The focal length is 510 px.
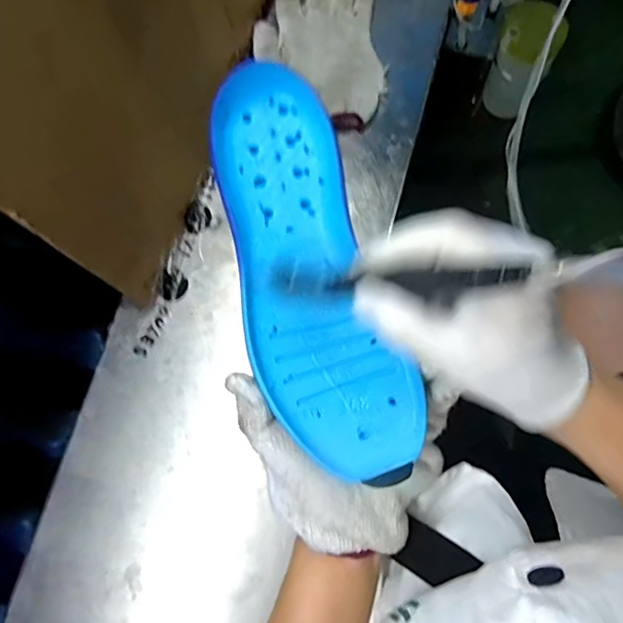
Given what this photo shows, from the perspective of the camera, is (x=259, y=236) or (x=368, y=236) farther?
(x=368, y=236)

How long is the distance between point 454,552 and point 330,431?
125 mm

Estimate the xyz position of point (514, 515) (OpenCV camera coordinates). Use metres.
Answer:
(0.139, 0.140, 0.340)

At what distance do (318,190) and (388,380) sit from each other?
129 mm

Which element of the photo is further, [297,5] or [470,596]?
[297,5]

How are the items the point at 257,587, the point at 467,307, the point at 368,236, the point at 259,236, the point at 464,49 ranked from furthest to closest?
1. the point at 464,49
2. the point at 368,236
3. the point at 257,587
4. the point at 259,236
5. the point at 467,307

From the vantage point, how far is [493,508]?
34.4 centimetres

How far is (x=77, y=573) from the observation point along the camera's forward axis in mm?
482

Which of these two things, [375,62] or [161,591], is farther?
[375,62]

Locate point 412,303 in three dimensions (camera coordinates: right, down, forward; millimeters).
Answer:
(49, -3, 245)

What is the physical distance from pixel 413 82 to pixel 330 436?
44.2 centimetres

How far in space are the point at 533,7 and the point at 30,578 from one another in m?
0.80

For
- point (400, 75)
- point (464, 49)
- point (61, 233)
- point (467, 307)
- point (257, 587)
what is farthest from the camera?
point (464, 49)

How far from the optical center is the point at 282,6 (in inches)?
22.96

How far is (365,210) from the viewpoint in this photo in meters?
0.55

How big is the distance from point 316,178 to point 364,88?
0.29m

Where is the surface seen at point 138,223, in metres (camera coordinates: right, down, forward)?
(-0.152, -0.077, 0.469)

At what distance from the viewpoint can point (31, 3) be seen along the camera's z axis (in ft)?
1.02

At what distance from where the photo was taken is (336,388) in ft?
1.04

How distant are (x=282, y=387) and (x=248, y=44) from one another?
1.410ft

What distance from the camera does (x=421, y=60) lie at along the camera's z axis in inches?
23.20

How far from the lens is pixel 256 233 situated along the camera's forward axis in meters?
0.33

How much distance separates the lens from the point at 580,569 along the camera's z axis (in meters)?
0.24
